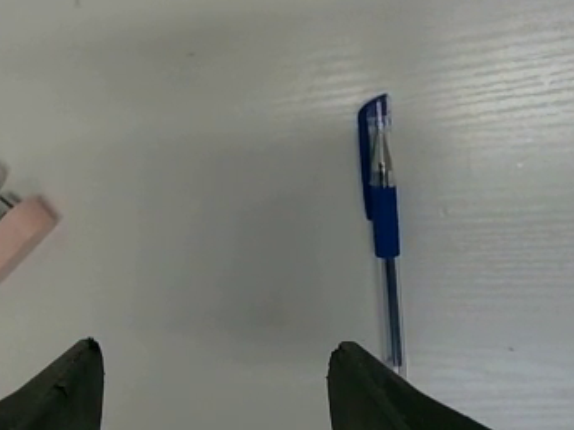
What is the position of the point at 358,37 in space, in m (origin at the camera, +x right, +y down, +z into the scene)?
(0.028, -0.070, 0.268)

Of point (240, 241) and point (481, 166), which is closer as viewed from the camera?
point (481, 166)

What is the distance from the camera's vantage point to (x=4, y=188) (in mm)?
303

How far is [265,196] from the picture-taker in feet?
0.938

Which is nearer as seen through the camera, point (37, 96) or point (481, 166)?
point (481, 166)

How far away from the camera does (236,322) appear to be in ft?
0.979

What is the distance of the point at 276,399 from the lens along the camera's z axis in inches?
11.93

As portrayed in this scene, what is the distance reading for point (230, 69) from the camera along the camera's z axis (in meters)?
0.278

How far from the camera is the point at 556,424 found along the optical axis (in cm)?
28.6

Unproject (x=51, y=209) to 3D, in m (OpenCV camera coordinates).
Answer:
(-0.111, -0.002, 0.302)

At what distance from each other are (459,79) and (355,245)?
78 millimetres

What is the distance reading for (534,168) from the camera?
10.56 inches

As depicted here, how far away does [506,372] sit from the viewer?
28.5cm

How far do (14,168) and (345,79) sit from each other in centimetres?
15.7

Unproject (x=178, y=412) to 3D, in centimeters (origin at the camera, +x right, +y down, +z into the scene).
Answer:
(-5.3, 9.6, 31.2)

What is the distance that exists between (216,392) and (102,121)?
0.447 ft

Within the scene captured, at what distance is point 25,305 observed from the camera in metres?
0.314

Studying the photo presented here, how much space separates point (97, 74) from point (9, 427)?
22.3cm

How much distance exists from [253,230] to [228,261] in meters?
0.019

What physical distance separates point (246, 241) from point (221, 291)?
2.7 centimetres
